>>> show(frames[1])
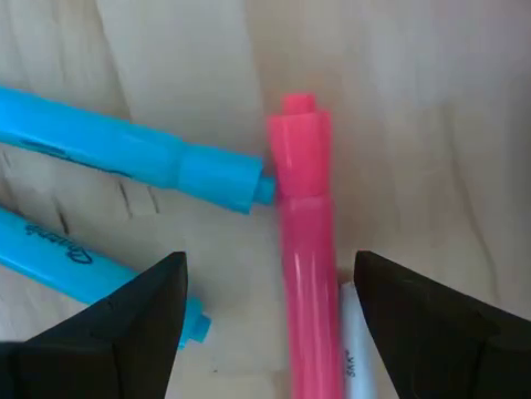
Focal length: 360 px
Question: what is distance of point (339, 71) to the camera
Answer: 0.111 metres

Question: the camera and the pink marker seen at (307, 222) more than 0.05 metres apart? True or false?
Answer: True

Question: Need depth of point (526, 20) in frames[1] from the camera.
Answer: 0.106 metres

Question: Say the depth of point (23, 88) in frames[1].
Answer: 0.116 metres

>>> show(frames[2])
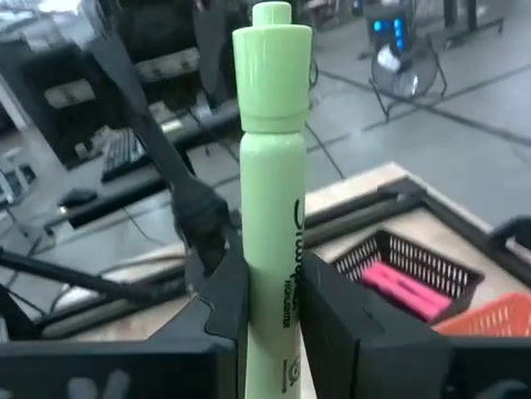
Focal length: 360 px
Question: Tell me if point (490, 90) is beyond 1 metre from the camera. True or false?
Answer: True

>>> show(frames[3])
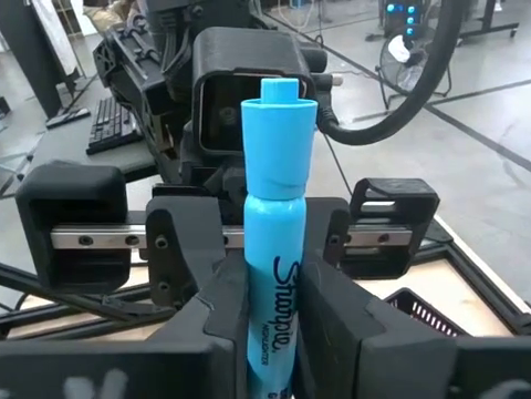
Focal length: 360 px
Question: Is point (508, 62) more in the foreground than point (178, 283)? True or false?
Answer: False

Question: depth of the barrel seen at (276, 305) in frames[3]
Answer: 0.094 metres

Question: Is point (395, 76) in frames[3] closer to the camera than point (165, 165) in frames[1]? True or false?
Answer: False

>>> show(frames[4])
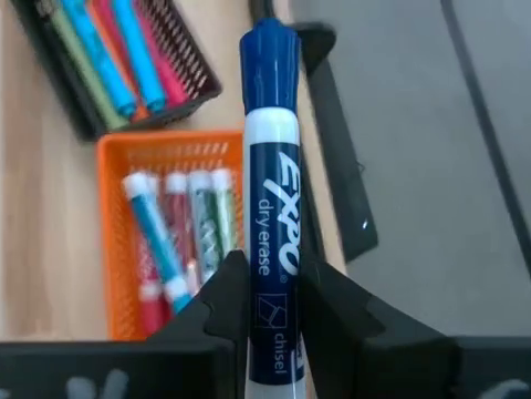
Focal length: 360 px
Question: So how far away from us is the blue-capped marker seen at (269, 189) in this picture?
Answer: 0.095 metres

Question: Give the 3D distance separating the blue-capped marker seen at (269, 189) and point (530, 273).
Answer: 1.758 metres

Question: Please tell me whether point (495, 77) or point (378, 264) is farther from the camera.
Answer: Point (495, 77)

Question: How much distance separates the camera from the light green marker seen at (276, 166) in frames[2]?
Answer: 0.083 metres

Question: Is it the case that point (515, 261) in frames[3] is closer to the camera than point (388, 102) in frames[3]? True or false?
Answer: True

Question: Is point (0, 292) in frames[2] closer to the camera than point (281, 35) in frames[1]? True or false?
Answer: False

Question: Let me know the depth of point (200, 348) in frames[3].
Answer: 0.036 metres

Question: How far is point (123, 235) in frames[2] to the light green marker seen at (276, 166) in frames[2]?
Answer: 2.745 metres

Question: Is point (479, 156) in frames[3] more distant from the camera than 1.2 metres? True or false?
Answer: True

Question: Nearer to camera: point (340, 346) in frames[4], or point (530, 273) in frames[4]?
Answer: Point (340, 346) in frames[4]

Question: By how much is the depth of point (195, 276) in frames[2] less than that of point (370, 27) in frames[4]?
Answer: 1.004 metres

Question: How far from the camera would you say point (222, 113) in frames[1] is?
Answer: 0.116 metres

